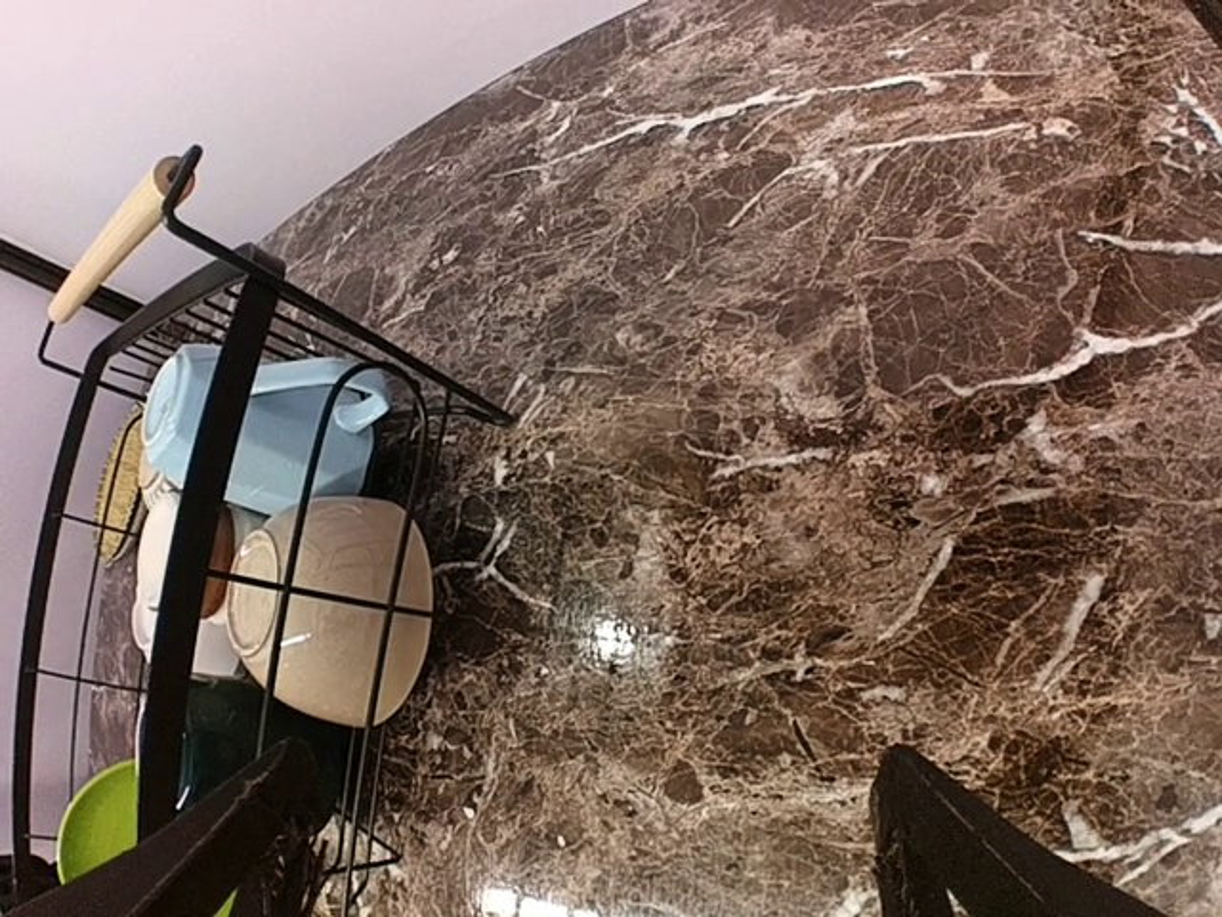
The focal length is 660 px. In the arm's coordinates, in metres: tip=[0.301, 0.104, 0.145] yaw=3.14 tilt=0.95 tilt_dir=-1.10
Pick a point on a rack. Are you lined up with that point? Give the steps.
Rack: at (239, 306)
Where the gripper would land if lowered straight down: (816, 731)
Gap right in the picture ≈ -0.127 m
Gap up in the picture ≈ 0.131 m
Picture right, in the arm's axes = (cos(yaw), sin(yaw)) = (cos(3.14), sin(3.14)) = (-1.000, 0.002)
Picture up, in the arm's axes = (-sin(yaw), cos(yaw)) = (-0.002, -1.000)
Move = gap right × picture right + gap up × picture up = -0.127 × (-1.000, 0.002) + 0.131 × (-0.002, -1.000) = (0.127, -0.131) m
Goal = tip + move = (0.301, 0.104) + (0.127, -0.131) = (0.428, -0.027) m
Length of the move = √(0.127² + (-0.131)²) = 0.182 m
Lined up (within 0.02 m)? 0.182 ≥ 0.02, so no
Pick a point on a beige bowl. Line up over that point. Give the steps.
Beige bowl: at (350, 535)
Where the gripper would land if lowered straight down: (816, 731)
Gap right in the picture ≈ -0.175 m
Gap up in the picture ≈ 0.081 m
Picture right, in the arm's axes = (cos(yaw), sin(yaw)) = (cos(3.14), sin(3.14)) = (-1.000, 0.002)
Picture up, in the arm's axes = (-sin(yaw), cos(yaw)) = (-0.002, -1.000)
Move = gap right × picture right + gap up × picture up = -0.175 × (-1.000, 0.002) + 0.081 × (-0.002, -1.000) = (0.175, -0.081) m
Goal = tip + move = (0.301, 0.104) + (0.175, -0.081) = (0.476, 0.023) m
Length of the move = √(0.175² + (-0.081)²) = 0.193 m
Lined up already (within 0.02 m)? 0.193 ≥ 0.02, so no
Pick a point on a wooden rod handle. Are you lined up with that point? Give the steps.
Wooden rod handle: at (138, 214)
Where the gripper would land if lowered straight down: (816, 731)
Gap right in the picture ≈ -0.170 m
Gap up in the picture ≈ 0.174 m
Picture right, in the arm's axes = (cos(yaw), sin(yaw)) = (cos(3.14), sin(3.14)) = (-1.000, 0.002)
Picture up, in the arm's axes = (-sin(yaw), cos(yaw)) = (-0.002, -1.000)
Move = gap right × picture right + gap up × picture up = -0.170 × (-1.000, 0.002) + 0.174 × (-0.002, -1.000) = (0.170, -0.174) m
Goal = tip + move = (0.301, 0.104) + (0.170, -0.174) = (0.471, -0.070) m
Length of the move = √(0.170² + (-0.174)²) = 0.243 m
Lined up (within 0.02 m)? 0.243 ≥ 0.02, so no
